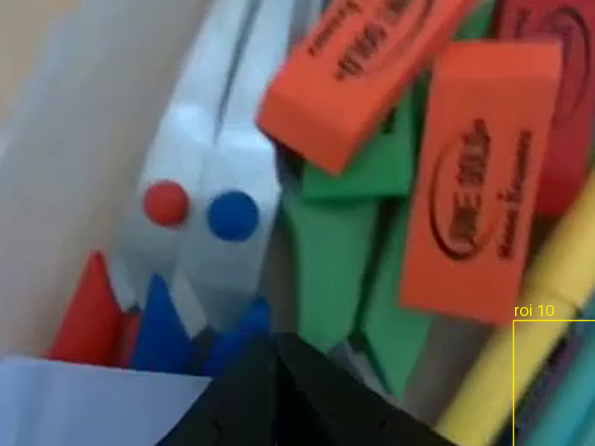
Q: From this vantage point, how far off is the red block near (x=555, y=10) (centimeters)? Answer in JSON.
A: {"answer_cm": 11.9}
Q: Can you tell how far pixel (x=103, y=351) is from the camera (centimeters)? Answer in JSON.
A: {"answer_cm": 11.6}
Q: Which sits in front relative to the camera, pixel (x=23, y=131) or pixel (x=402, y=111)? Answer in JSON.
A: {"answer": "pixel (x=402, y=111)"}
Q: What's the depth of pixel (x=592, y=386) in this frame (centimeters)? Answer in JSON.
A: {"answer_cm": 12.0}
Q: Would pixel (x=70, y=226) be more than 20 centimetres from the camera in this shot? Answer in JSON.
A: {"answer": false}
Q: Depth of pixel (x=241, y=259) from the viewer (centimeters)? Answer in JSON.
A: {"answer_cm": 11.8}
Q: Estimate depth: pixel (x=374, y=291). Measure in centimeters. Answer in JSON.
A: {"answer_cm": 12.3}
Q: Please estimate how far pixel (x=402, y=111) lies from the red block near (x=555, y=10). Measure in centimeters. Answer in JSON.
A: {"answer_cm": 3.4}
